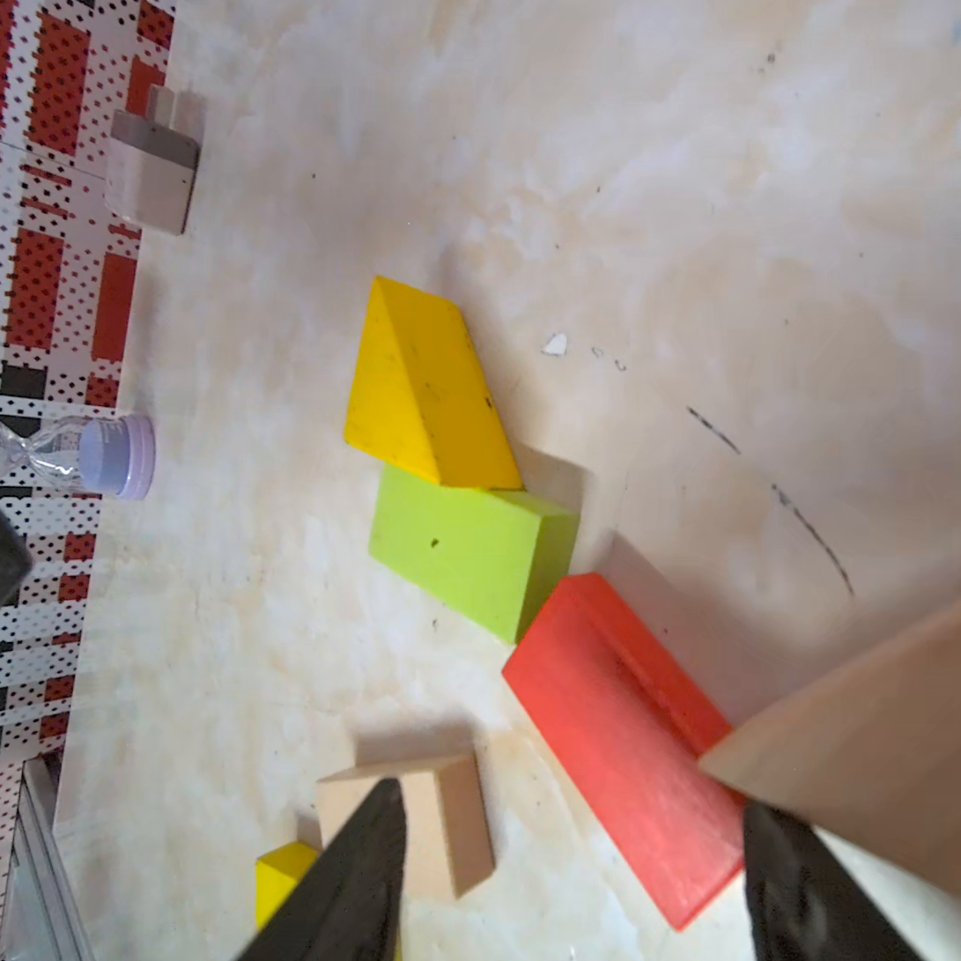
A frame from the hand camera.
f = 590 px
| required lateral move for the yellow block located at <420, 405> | left |
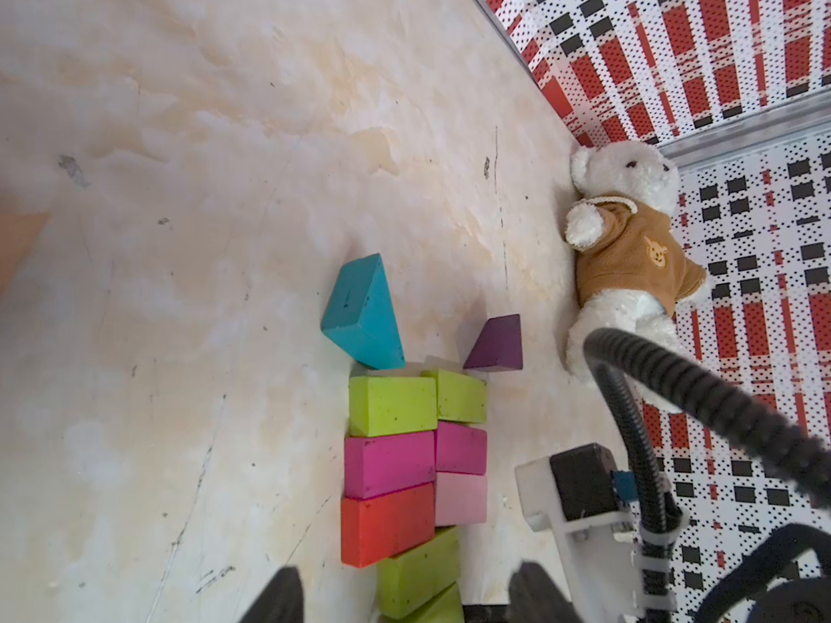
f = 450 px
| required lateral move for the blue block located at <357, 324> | left |
